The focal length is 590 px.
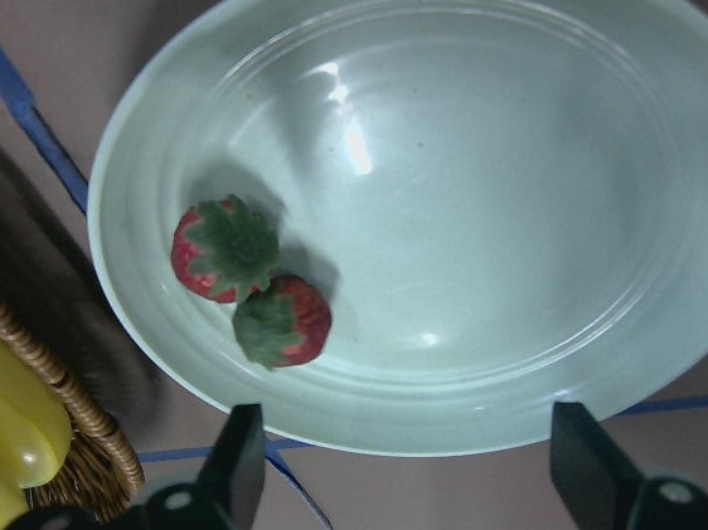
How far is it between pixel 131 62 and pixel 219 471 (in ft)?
0.352

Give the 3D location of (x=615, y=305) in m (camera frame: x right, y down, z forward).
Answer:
(0.090, 0.014, 0.201)

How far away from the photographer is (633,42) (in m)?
0.131

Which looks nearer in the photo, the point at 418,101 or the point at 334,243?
the point at 418,101

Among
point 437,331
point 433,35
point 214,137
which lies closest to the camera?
point 433,35

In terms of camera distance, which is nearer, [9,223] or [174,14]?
[174,14]

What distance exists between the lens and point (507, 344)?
0.222 metres

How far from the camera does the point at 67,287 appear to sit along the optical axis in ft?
0.718

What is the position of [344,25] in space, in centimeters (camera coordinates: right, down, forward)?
(-0.2, -5.4, 13.5)

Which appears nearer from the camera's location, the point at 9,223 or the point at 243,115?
the point at 243,115

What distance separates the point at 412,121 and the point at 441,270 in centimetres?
5.8

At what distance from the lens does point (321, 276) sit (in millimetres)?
201

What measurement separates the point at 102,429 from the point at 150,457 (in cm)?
10.8

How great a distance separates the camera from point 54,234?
0.658 ft

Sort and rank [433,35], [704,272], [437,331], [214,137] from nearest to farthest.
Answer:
1. [433,35]
2. [214,137]
3. [704,272]
4. [437,331]

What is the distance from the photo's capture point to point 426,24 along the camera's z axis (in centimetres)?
13.5

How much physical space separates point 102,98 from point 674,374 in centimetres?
20.1

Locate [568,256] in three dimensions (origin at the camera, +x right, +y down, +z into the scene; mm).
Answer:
(70, -3, 190)

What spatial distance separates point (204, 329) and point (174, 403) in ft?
0.266

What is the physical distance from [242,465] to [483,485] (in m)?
0.242

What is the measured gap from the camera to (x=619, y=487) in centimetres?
10.8

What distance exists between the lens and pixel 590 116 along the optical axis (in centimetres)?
15.3

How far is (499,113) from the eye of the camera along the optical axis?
0.156 meters
